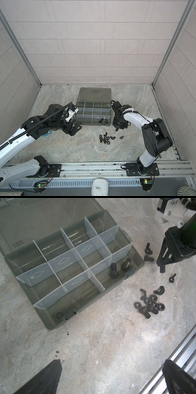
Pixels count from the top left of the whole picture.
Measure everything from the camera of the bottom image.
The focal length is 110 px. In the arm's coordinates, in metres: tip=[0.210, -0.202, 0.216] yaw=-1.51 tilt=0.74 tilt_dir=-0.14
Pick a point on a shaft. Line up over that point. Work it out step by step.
Shaft: at (162, 269)
Where the gripper would land: (99, 341)
Gap right in the picture ~ 0.183 m
Gap up in the picture ~ 0.196 m
Picture right, in the arm's axes = (cos(yaw), sin(yaw)) = (cos(-1.51), sin(-1.51)) = (0.061, -0.998)
Picture up, in the arm's axes = (-sin(yaw), cos(yaw)) = (0.998, 0.061)
Move = gap right * picture right + gap up * picture up = 0.183 * (0.061, -0.998) + 0.196 * (0.998, 0.061) = (0.207, -0.171) m
New position = tip + move = (0.210, -0.202) + (0.207, -0.171) = (0.417, -0.373) m
Distance to move = sqrt(0.207**2 + (-0.171)**2) = 0.268 m
Lined up before moving (within 0.02 m)? 0.268 >= 0.02, so no
